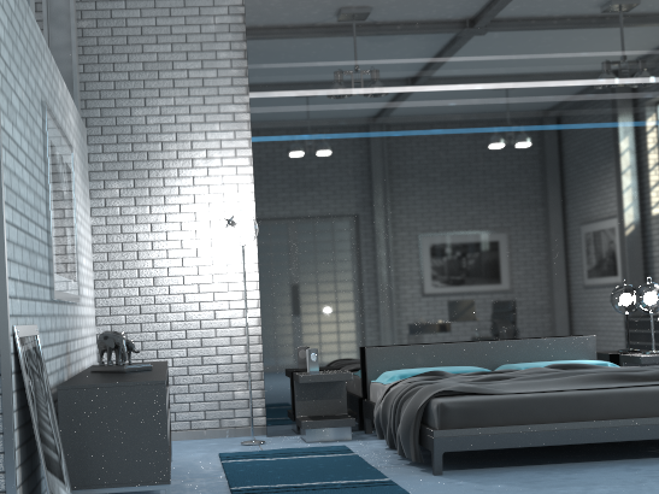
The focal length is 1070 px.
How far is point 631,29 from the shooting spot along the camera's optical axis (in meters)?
8.95

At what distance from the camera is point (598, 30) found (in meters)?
8.90

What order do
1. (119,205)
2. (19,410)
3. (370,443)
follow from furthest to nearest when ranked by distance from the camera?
(119,205) → (370,443) → (19,410)

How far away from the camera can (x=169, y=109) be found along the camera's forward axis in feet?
27.9

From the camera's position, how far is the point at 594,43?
29.2 ft

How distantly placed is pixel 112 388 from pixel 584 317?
4.86 meters

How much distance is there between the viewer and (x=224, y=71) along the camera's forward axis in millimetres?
8594

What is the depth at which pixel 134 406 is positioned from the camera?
496 cm

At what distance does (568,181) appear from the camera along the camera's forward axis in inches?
346

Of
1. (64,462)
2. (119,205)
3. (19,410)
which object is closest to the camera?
(19,410)

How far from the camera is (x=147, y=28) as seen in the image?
8521mm

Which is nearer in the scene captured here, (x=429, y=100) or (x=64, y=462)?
(x=64, y=462)

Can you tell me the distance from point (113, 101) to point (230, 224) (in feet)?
4.87

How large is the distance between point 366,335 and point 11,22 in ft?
15.3

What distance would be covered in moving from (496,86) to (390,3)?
3.54ft

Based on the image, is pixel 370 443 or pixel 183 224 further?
pixel 183 224

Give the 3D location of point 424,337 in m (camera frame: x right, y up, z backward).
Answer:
(0.75, -0.72, -8.53)

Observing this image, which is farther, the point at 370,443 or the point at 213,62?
the point at 213,62

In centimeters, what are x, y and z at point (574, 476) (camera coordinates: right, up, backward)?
(133, -125, -591)

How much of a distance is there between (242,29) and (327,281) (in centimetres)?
214

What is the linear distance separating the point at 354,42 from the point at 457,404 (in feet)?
11.6

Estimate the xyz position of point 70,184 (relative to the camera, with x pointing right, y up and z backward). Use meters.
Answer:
(-1.61, 0.39, -6.56)

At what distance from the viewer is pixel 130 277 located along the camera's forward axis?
837 cm
